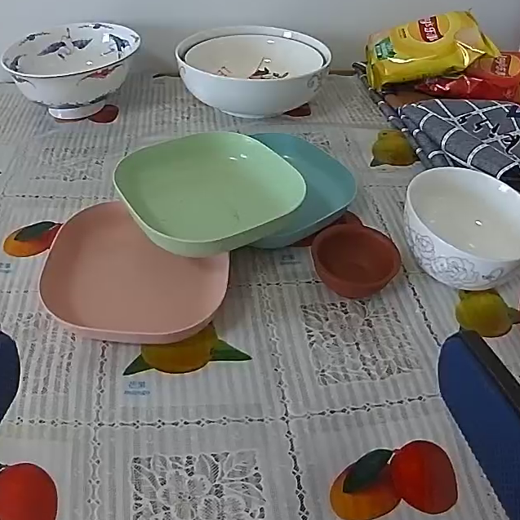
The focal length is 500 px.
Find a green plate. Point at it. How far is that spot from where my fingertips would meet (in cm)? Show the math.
Where the fingertips would meet: pixel (229, 322), depth ~ 13.1 cm
Green plate: pixel (211, 192), depth ~ 43.9 cm
Forward = object depth - fingertip depth = 43.9 - 13.1 = 30.8 cm
Right of the fingertips ~ -1.6 cm
Down from the fingertips ~ -3.5 cm
Straight-line distance = sqrt(forward**2 + right**2 + down**2) = sqrt(30.8**2 + (-1.6)**2 + (-3.5)**2) = 31.0 cm
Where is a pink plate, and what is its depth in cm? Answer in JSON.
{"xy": [133, 273], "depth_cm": 39.7}
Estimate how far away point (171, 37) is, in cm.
71.6
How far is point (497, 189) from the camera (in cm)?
41.7
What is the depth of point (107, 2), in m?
0.674
